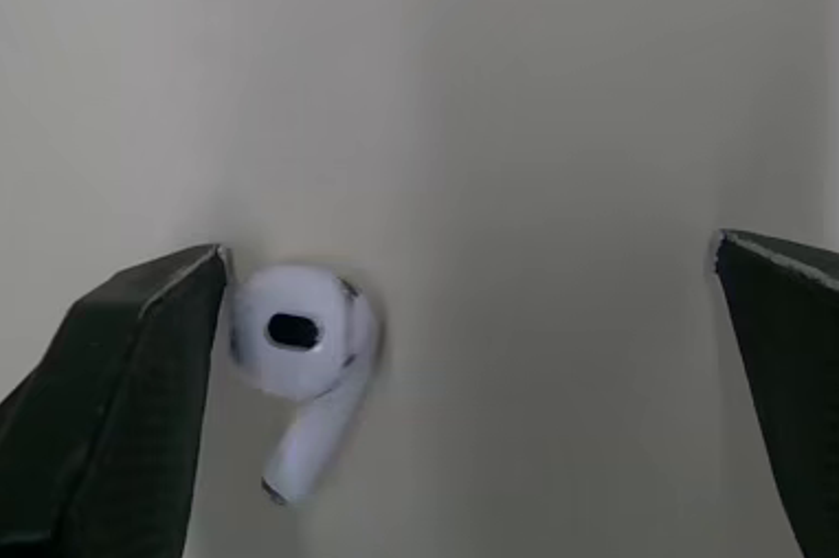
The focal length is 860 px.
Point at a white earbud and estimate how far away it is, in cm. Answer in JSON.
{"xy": [301, 321], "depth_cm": 9.9}
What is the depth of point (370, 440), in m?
0.105
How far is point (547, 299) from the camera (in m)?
0.102
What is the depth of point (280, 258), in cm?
10.2
